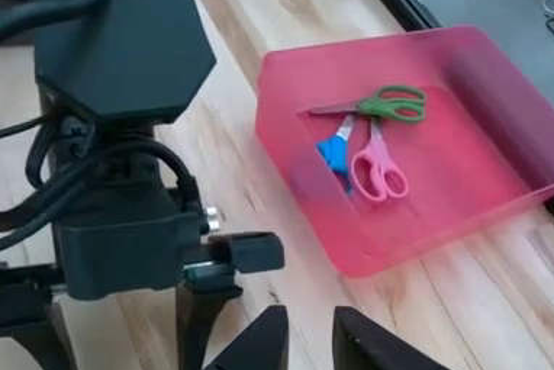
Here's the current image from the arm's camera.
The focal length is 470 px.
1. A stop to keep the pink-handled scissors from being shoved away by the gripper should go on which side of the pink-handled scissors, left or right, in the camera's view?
right
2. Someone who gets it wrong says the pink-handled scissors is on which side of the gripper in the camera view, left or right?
left
